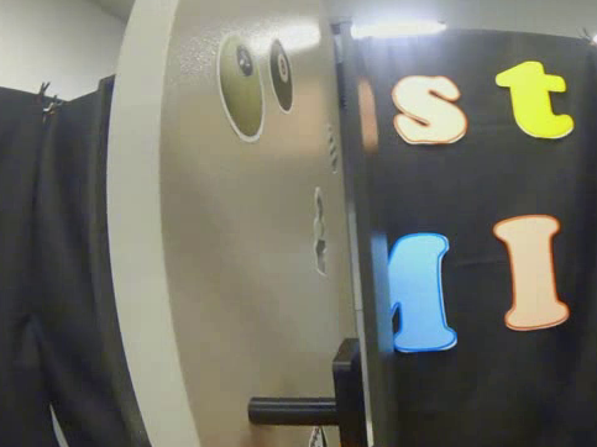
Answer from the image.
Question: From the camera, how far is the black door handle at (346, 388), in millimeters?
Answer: 95 millimeters or so.

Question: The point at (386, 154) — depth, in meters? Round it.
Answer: Maybe 0.91 meters.

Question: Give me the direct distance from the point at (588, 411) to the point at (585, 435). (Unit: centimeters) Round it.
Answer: approx 8 centimeters

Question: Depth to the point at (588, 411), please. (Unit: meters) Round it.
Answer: I'd estimate 0.68 meters.

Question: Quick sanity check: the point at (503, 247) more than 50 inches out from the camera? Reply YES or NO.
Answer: NO.

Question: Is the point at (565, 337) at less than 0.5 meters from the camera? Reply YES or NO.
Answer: NO.

